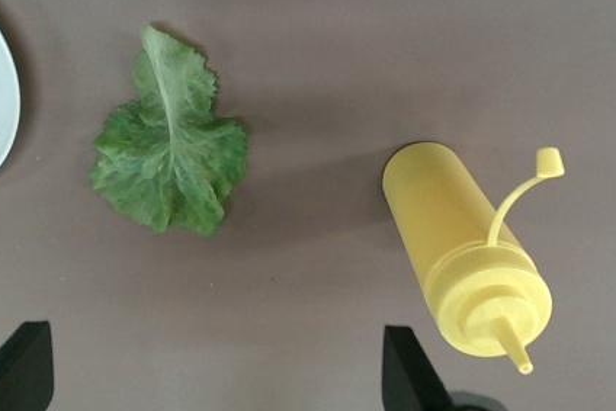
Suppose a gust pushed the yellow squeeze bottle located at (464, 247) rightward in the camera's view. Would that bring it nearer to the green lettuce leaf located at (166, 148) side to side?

No

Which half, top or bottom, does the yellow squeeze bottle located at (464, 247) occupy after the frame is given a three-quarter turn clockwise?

Top

